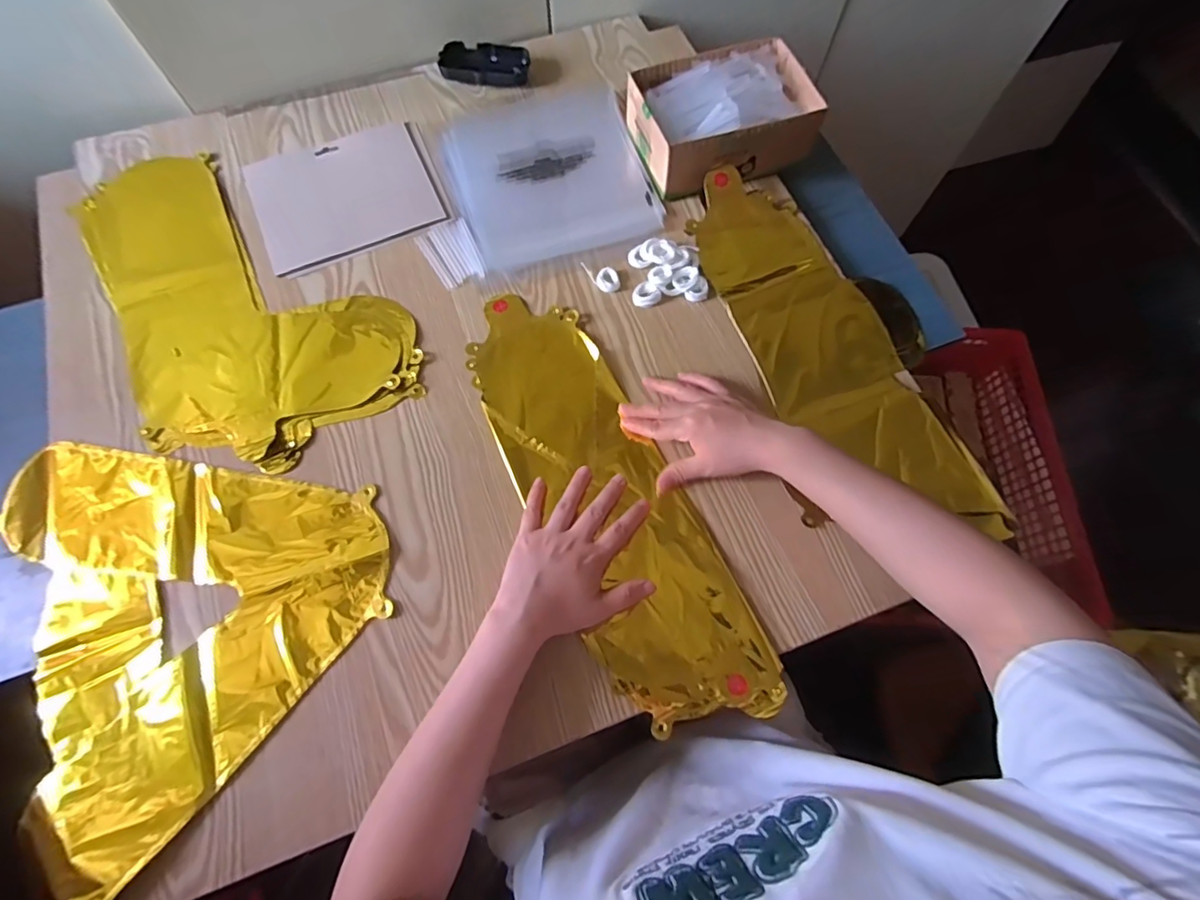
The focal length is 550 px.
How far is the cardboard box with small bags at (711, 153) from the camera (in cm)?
60.5
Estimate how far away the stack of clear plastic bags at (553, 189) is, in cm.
63.0
